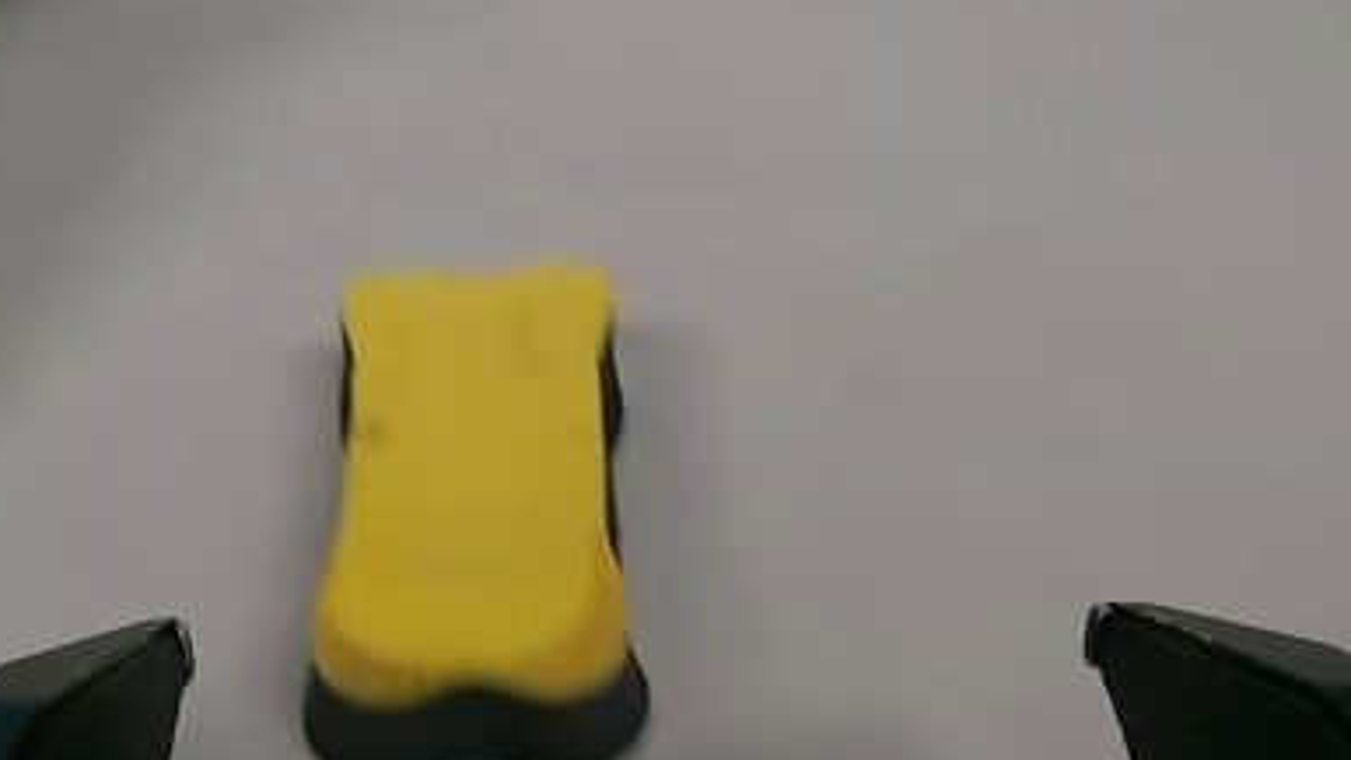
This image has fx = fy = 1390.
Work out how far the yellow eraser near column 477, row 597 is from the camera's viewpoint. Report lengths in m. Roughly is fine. 0.14m
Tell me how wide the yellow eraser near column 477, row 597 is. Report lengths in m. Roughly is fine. 0.03m
